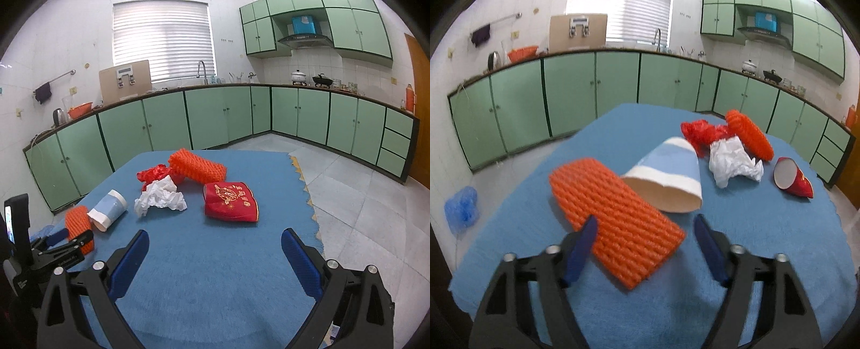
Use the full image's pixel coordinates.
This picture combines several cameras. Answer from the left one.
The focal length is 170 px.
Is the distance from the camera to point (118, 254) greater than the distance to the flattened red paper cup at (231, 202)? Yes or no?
No.
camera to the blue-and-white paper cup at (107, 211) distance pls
24.1 centimeters.
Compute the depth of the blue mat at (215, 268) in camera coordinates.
18.5 centimeters.
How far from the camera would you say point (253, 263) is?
18.4 centimeters.
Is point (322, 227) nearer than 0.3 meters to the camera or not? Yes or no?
No.
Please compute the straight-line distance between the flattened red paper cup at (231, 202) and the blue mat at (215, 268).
9.8 centimeters.
